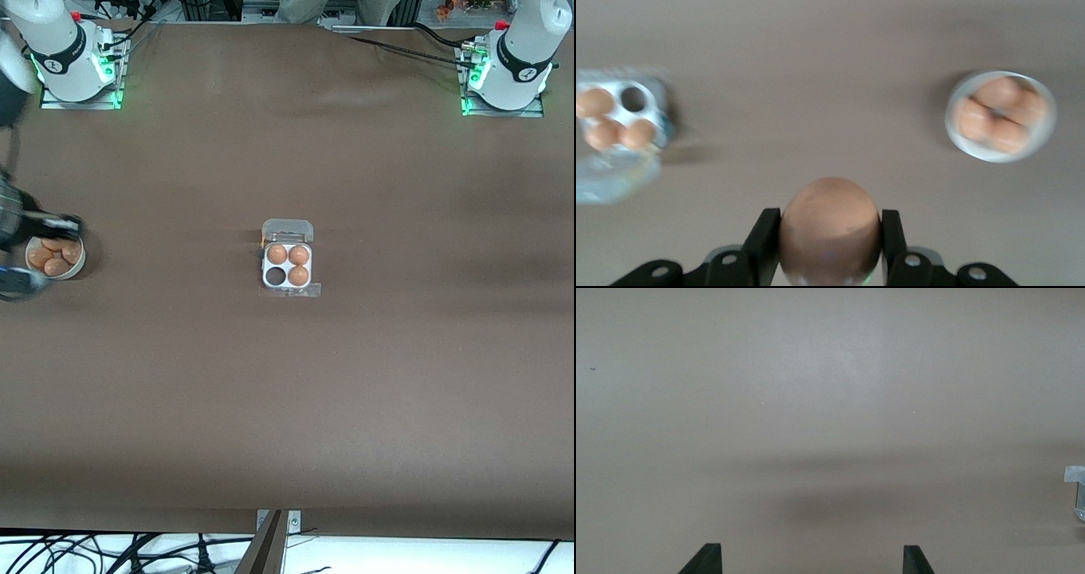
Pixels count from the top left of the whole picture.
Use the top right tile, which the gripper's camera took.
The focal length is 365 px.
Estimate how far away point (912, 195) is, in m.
0.541
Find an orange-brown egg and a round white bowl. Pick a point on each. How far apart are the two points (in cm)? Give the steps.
Orange-brown egg: at (828, 251), depth ≈ 14.0 cm
Round white bowl: at (1022, 146), depth ≈ 44.8 cm
Difference in the image plane ≈ 21.6 cm
Depth difference = 44.8 - 14.0 = 30.8 cm
Distance = √(difference in the image plane² + depth difference²) = √(21.6² + 30.8²) = 37.6 cm
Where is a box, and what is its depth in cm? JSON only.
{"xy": [617, 111], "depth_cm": 46.1}
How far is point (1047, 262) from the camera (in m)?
0.580
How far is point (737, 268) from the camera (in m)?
0.112
